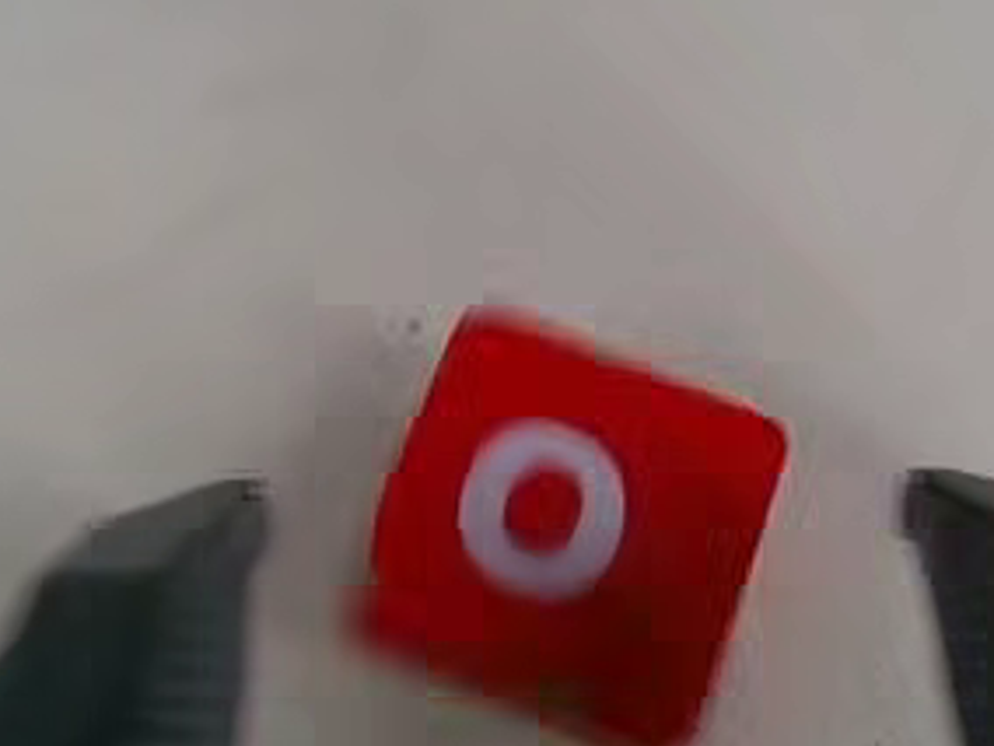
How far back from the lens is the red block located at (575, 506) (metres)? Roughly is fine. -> 0.12 m
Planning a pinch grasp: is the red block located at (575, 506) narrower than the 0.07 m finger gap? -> yes
